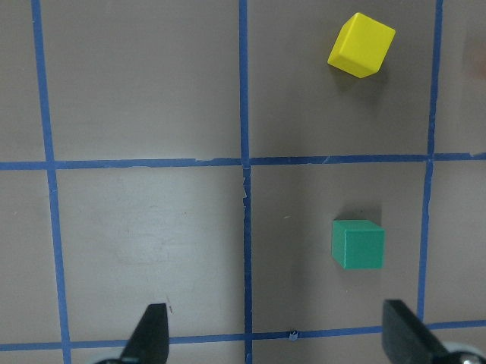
[request] Quick check: width of the yellow cube near 363,42? Roughly is fine. Reply in plain English.
[reply] Around 0.06 metres, I'd say.
[request] Jaw opening for the green cube near 358,239? Roughly is fine. Reply in plain English.
[reply] My estimate is 0.06 metres.
[request] Say the depth of the green cube near 358,239. Roughly is fine. Reply in plain English.
[reply] I'd say 0.42 metres.
